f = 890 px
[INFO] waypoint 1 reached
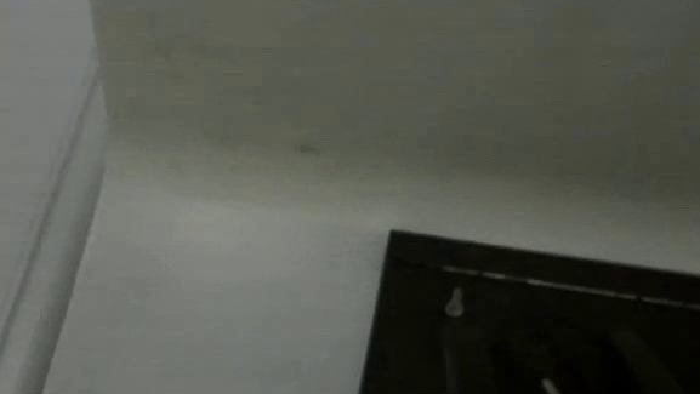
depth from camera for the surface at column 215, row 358 Its depth is about 204 mm.
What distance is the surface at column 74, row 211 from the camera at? That's 243 mm.
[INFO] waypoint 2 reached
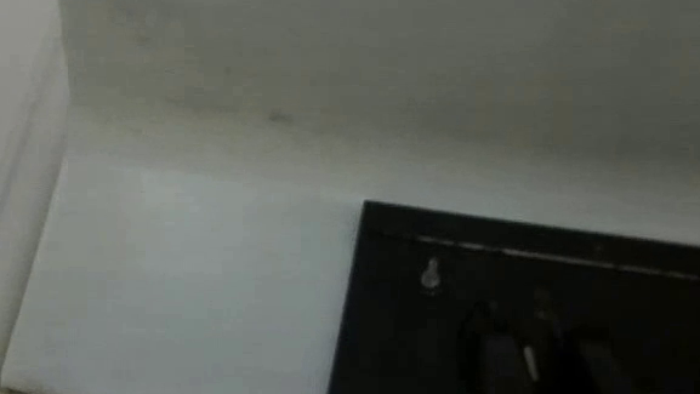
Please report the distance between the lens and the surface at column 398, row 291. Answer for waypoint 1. 192 mm from the camera.
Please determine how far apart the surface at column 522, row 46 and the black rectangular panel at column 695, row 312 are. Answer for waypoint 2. The distance is about 61 mm.
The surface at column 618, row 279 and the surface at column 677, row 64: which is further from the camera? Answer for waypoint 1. The surface at column 618, row 279, it's more distant.
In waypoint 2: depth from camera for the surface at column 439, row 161 About 190 mm from the camera.
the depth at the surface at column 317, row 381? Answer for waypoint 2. 187 mm or so.
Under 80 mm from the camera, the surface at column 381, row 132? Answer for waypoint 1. no
